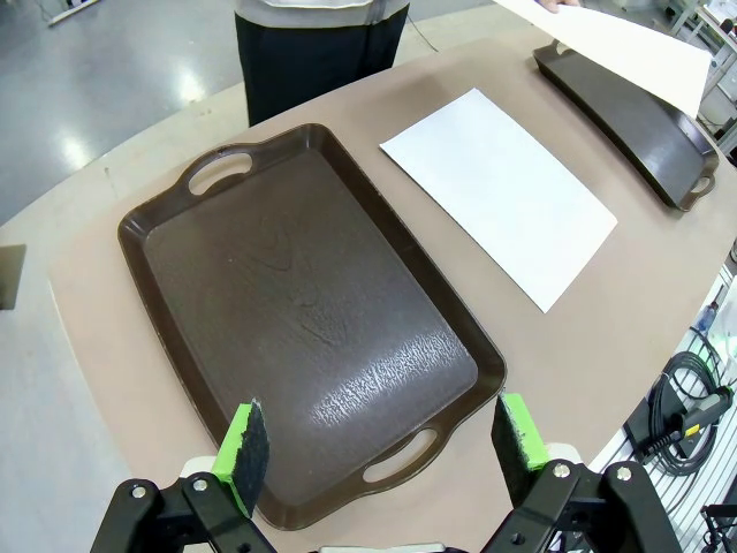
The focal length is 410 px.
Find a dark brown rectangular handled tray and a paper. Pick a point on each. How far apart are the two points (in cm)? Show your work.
Dark brown rectangular handled tray: at (293, 296), depth: about 43.8 cm
Paper: at (513, 196), depth: about 52.8 cm
Difference across the image: about 30.4 cm
Depth difference = 52.8 - 43.8 = 9.0 cm
Distance = sqrt(difference across the image^2 + depth difference^2) = sqrt(30.4^2 + 9.0^2) = 31.7 cm
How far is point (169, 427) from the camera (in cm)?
37.4
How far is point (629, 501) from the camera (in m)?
0.075
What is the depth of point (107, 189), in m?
1.484
